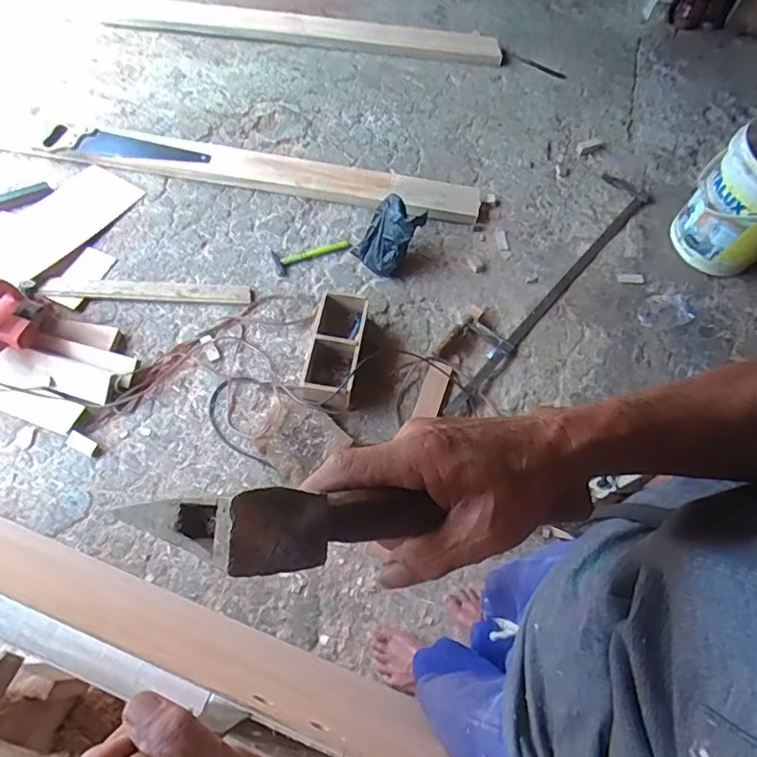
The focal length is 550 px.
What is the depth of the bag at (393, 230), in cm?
158.1
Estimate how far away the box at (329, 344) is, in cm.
144.5
